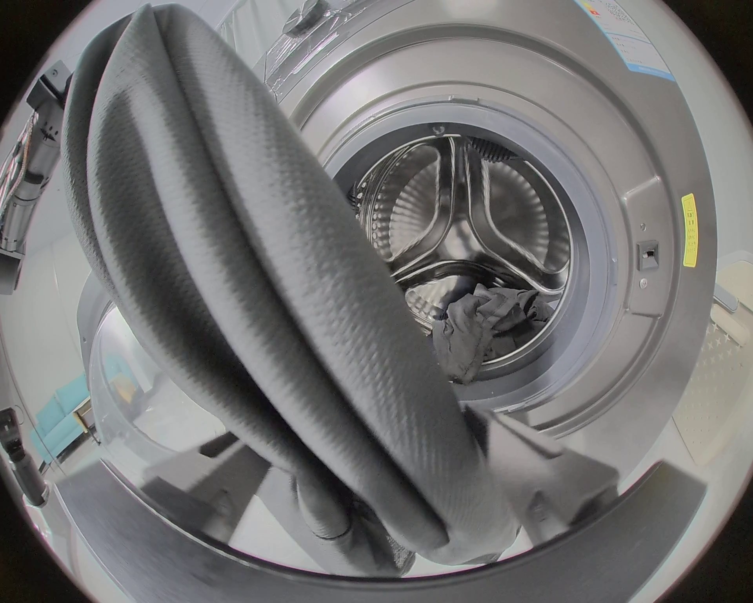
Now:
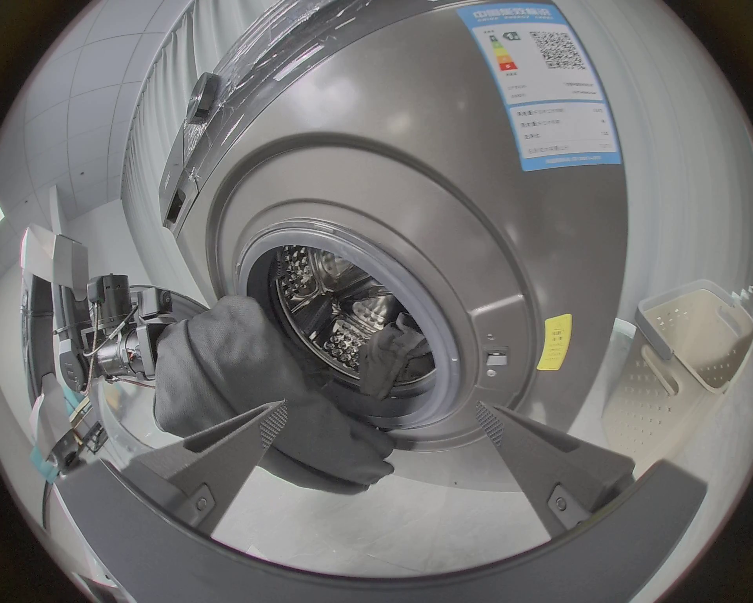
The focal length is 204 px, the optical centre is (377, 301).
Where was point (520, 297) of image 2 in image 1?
[658, 179]
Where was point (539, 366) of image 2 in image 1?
[684, 262]
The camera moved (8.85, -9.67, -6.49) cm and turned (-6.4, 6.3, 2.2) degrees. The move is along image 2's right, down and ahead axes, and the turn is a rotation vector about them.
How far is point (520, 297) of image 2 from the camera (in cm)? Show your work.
In image 1: (658, 179)
Lens distortion: too large to triangulate
Depth ≈ 12.2 cm
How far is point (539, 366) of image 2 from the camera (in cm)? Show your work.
In image 1: (684, 262)
Lens distortion: too large to triangulate
Depth ≈ 13.5 cm
